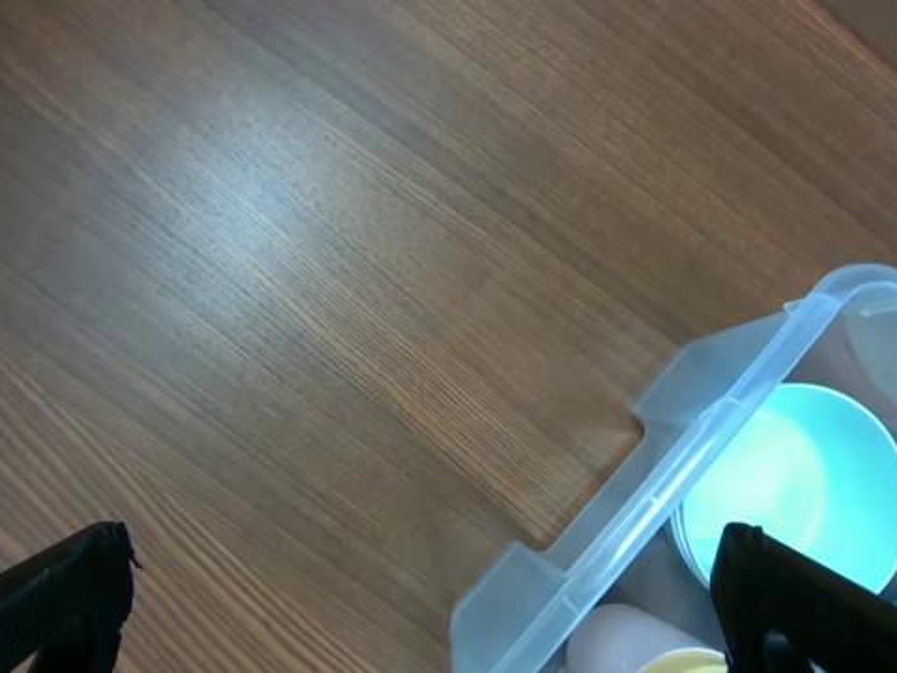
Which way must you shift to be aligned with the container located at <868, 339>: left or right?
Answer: right
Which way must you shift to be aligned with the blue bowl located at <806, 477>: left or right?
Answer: right
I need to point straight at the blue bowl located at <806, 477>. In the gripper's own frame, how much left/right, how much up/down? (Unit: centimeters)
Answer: right 21.6, down 15.1
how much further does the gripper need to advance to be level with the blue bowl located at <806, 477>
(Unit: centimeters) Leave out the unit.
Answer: 20.3
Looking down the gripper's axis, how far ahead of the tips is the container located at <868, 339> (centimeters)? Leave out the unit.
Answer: 17.3
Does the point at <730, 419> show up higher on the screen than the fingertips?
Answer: yes
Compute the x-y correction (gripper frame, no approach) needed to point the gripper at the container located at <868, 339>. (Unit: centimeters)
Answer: right 19.9, down 4.8
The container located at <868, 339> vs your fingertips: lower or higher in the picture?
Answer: higher
